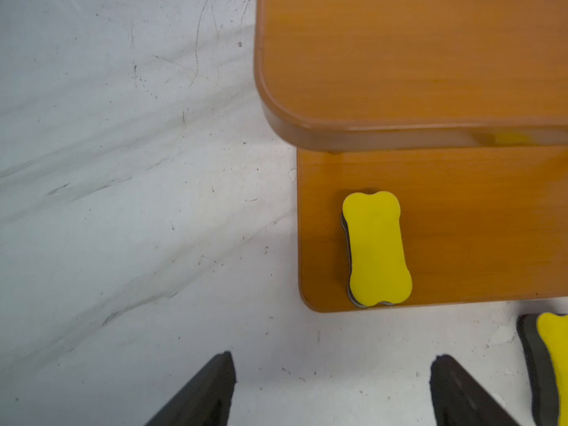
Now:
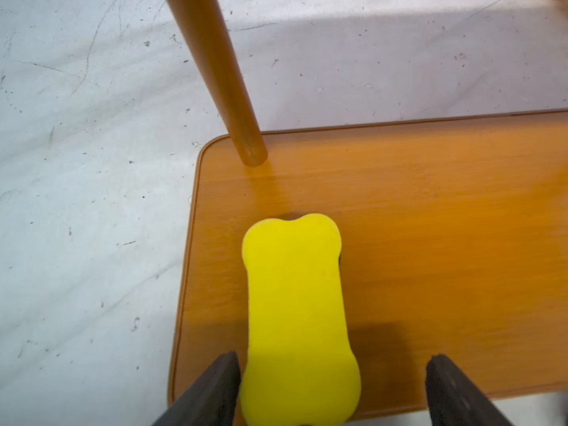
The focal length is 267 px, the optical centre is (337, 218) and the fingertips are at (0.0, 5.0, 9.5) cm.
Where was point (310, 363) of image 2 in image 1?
[385, 272]
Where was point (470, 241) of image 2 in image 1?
[475, 214]
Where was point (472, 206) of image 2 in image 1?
[478, 191]
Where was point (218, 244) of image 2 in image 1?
[317, 205]
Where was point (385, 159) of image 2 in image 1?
[423, 155]
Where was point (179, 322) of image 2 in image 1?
[299, 250]
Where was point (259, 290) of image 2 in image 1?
[355, 234]
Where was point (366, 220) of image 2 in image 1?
[410, 196]
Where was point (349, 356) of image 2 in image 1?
[406, 270]
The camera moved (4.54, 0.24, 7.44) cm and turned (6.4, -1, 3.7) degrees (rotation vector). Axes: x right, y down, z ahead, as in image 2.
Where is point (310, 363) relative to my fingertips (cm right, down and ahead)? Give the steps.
Same point in image 1: (385, 272)
Lens distortion: small
Without the rotation = (385, 272) rotated by (-6.4, 1, -3.7) degrees = (396, 301)
Disparity in x = 396 - 310 = 86 px
Pixels from centre = 396 - 337 = 59 px
Depth = (focal length * move right - pixels from centre * move ahead) / disparity = (267 * 4.54 - 59 * 7.44) / 86 = (1212.18 - 438.96) / 86 = 773.22 / 86 = 9.0 cm
Right of the camera ~ -0.9 cm
Down from the camera ~ 4.5 cm
Offset = (right, down, depth) - fingertips = (-0.9, 4.5, 9.0) - (0.0, 5.0, 9.5) = (-0.9, -0.5, -0.5) cm
Between the fingers? yes
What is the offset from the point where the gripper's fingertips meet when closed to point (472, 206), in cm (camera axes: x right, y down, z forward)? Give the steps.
Same point in image 1: (478, 191)
Lens distortion: small
Without the rotation = (478, 191) rotated by (-6.4, 1, -3.7) degrees = (482, 212)
Disparity in x = 482 - 472 = 10 px
Pixels from centre = 482 - 337 = 145 px
Depth = (focal length * move right - pixels from centre * move ahead) / disparity = (267 * 4.54 - 145 * 7.44) / 10 = (1212.18 - 1078.8) / 10 = 133.38 / 10 = 13.3 cm
Right of the camera = (x - centre x) * depth / focal length = (472 - 337) * 13.3 / 267 = 6.7 cm
Down from the camera = (y - centre y) * depth / focal length = (206 - 218) * 13.3 / 267 = -0.6 cm
Offset = (right, down, depth) - fingertips = (6.7, -0.6, 13.3) - (0.0, 5.0, 9.5) = (6.7, -5.6, 3.8) cm
Between the fingers? no
